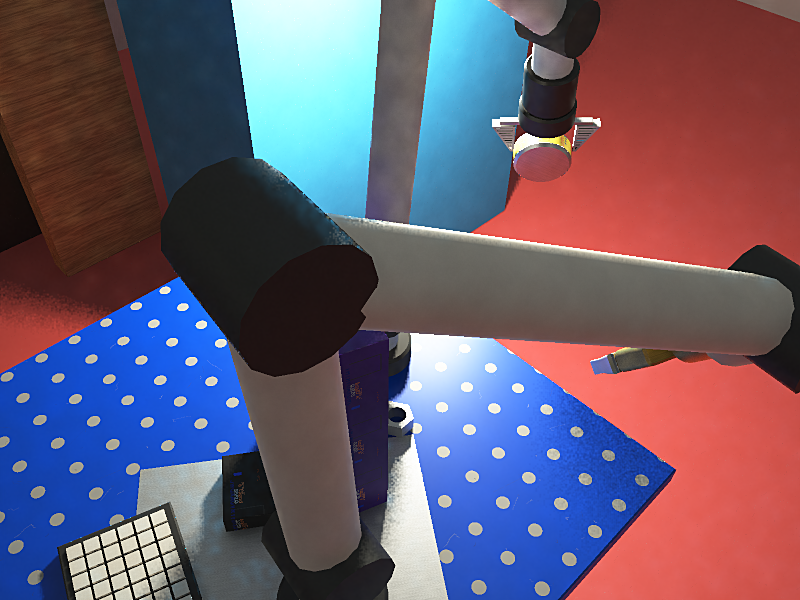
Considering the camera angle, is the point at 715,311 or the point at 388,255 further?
the point at 715,311

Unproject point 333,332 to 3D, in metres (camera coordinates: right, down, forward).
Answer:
(-0.039, 0.019, 0.437)

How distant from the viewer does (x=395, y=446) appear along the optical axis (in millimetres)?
967

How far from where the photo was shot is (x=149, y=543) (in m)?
0.852

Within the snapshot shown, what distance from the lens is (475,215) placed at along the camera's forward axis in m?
2.263

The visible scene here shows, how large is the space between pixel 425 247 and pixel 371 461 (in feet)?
1.426

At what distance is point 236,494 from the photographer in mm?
885

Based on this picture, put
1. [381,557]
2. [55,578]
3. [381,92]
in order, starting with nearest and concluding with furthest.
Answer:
[381,557] → [381,92] → [55,578]

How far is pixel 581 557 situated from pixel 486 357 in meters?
0.314

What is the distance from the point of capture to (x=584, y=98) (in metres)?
2.880

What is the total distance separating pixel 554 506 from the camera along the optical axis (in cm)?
91.0

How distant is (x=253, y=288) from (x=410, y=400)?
0.663 metres

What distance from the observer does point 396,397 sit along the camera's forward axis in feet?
3.359

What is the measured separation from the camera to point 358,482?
0.852 metres

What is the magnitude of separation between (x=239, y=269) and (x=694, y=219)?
223.5cm

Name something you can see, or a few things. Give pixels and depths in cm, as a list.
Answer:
- box (245, 492): 88.7 cm
- can (542, 157): 109.2 cm

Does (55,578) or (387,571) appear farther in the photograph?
(55,578)

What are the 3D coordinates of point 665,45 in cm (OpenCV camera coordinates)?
(113.7, -109.0, 320.3)
